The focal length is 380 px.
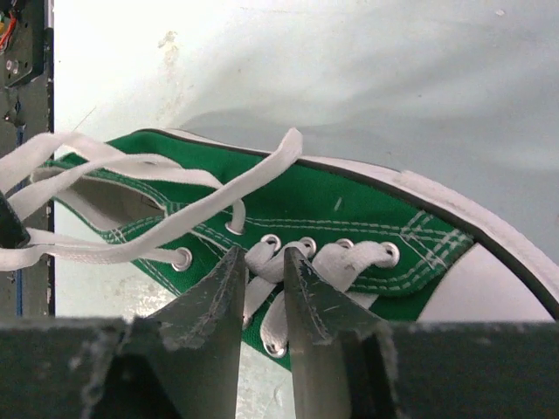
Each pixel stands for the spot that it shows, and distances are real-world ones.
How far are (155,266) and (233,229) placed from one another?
0.043 meters

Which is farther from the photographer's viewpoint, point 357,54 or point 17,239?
point 357,54

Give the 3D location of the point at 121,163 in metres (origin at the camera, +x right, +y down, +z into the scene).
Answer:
(-0.068, -0.020, 0.160)

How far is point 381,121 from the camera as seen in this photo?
17.0 centimetres

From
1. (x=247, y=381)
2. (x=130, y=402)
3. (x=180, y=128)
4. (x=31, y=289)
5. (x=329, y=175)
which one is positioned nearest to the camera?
(x=130, y=402)

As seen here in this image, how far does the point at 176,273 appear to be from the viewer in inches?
6.26

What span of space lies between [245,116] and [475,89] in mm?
116

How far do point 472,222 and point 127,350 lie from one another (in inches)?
4.60

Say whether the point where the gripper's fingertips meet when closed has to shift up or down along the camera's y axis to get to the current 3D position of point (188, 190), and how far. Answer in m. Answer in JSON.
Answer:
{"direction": "up", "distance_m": 0.026}

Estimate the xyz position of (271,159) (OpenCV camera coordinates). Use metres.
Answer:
(-0.003, -0.020, 0.150)

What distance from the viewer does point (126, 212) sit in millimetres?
177

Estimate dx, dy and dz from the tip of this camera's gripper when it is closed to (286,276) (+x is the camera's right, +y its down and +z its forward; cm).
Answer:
(0.9, 0.6, -1.5)

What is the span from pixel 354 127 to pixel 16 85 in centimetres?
37.8

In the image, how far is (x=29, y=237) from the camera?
5.30 inches

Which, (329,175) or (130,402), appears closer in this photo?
(130,402)

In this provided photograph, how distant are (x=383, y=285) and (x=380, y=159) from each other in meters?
0.066

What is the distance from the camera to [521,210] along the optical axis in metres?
0.140

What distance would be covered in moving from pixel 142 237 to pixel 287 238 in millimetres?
55

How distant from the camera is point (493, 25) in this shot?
14.6 centimetres

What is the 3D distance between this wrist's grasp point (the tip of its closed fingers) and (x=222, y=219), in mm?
24

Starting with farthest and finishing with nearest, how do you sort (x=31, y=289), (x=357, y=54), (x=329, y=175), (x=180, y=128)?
1. (x=31, y=289)
2. (x=180, y=128)
3. (x=357, y=54)
4. (x=329, y=175)

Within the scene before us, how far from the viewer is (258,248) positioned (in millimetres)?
147

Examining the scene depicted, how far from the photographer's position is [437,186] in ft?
0.460

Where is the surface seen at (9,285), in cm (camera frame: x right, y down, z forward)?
(-28.4, 8.0, 38.1)

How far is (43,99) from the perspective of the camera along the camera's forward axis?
352 millimetres

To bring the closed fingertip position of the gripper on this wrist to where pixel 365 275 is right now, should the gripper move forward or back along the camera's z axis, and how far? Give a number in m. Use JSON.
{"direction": "back", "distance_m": 0.021}

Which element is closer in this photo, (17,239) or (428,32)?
(17,239)
